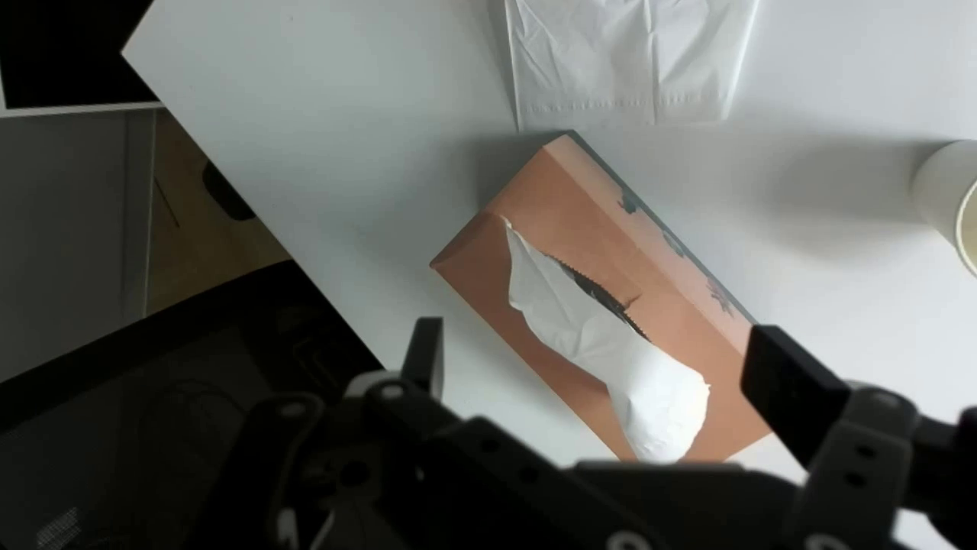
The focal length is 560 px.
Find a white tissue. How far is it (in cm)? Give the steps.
Position in the image: (656, 388)
Opposite edges: (509, 289), (695, 436)
Span in pixels = sqrt((695 - 509)^2 + (436 - 289)^2) = 237 px
True span ≈ 12.0 cm
Depth = focal length * true span / span in pixels = 560 * 12.0 / 237 = 28.4 cm
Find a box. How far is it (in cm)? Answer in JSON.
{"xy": [568, 203], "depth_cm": 34.8}
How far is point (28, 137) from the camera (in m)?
1.159
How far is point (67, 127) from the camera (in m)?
1.237
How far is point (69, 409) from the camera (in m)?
0.559
